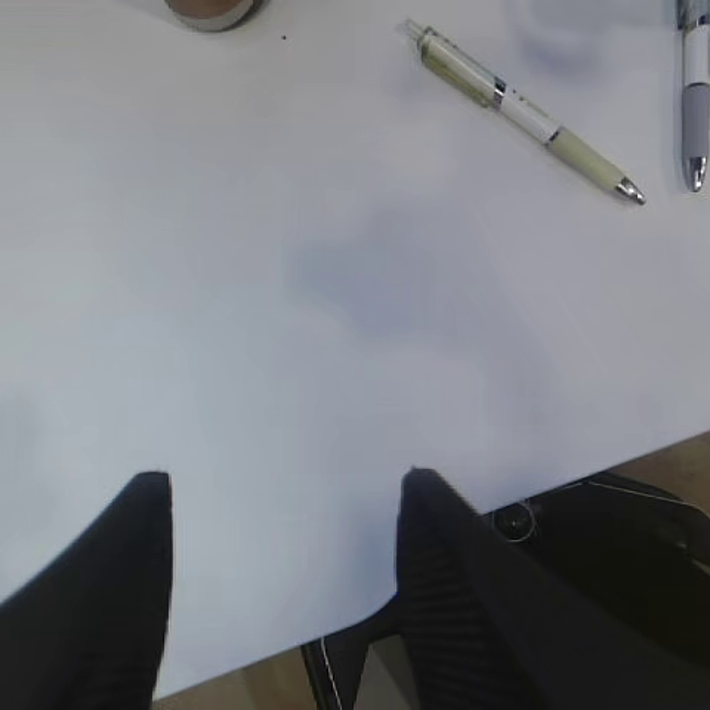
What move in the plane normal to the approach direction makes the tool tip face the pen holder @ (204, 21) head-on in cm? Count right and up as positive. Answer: (-3.7, +8.6)
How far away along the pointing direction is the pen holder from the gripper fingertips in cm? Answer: 29.0
